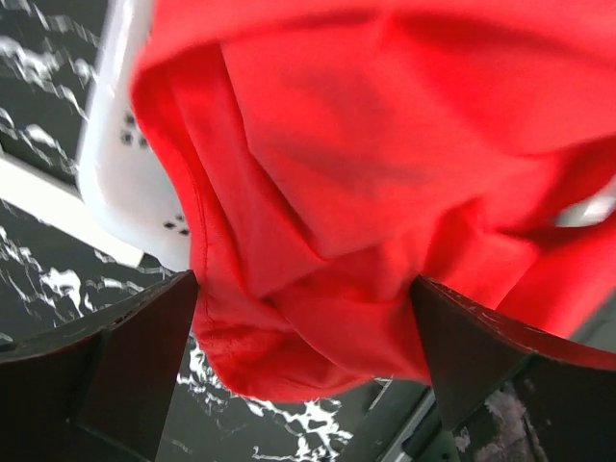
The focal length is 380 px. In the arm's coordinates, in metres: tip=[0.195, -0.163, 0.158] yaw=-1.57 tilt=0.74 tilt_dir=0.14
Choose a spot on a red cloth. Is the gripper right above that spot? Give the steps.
Red cloth: at (351, 146)
Spot straight below the gripper: (304, 283)
Error right in the picture: about 0.017 m
Error up in the picture: about 0.049 m
Picture right, in the arm's axes = (cos(yaw), sin(yaw)) = (cos(-1.57), sin(-1.57)) = (0.001, -1.000)
Picture up, in the arm's axes = (-sin(yaw), cos(yaw)) = (1.000, 0.001)
Move = error right * picture right + error up * picture up = 0.017 * (0.001, -1.000) + 0.049 * (1.000, 0.001) = (0.049, -0.017) m
Target = tip + move = (0.195, -0.163) + (0.049, -0.017) = (0.244, -0.180) m
Length of the move = sqrt(0.049^2 + (-0.017)^2) = 0.052 m
Lined up (within 0.02 m)? 0.052 >= 0.02, so no
